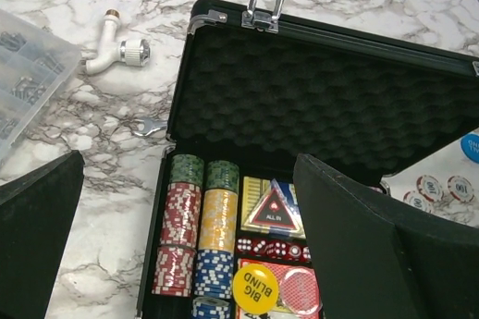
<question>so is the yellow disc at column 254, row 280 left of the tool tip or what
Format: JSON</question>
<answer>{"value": false}</answer>
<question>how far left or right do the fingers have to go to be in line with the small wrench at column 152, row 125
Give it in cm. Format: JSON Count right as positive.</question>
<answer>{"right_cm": -6.2}</answer>
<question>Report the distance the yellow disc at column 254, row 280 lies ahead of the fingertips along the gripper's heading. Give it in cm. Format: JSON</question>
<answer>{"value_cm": 3.3}</answer>
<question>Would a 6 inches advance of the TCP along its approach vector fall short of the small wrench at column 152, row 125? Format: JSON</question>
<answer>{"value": true}</answer>
